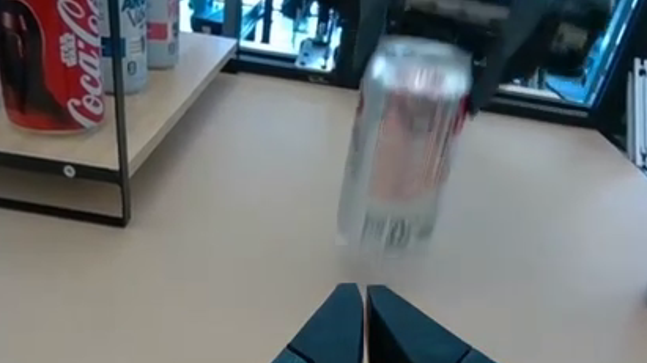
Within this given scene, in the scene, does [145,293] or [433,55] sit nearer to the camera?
[433,55]

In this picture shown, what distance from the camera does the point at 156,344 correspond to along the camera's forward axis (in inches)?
10.61

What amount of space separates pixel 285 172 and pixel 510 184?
238 mm

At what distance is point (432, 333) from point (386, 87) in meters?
0.193

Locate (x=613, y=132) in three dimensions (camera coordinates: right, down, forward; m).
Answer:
(0.416, -0.069, 0.740)

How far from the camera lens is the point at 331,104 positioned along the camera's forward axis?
668 millimetres

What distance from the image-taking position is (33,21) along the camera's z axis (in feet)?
1.051

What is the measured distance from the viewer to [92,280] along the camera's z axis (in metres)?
0.307

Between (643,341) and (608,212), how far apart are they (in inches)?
8.01

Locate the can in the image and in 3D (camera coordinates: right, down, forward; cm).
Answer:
(402, 143), at (4.1, -1.9, 26.7)

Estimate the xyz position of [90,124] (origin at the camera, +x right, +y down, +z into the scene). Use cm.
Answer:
(-16.9, -4.1, 36.9)

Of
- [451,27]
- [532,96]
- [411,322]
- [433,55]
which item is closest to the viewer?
[411,322]

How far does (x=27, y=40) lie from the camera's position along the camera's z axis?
0.326 m

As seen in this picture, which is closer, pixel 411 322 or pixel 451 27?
pixel 411 322

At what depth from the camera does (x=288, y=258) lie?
360 millimetres

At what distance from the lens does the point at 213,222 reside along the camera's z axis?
1.267 feet

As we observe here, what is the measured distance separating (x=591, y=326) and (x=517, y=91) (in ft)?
1.663

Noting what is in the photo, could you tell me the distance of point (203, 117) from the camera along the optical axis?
56.3cm
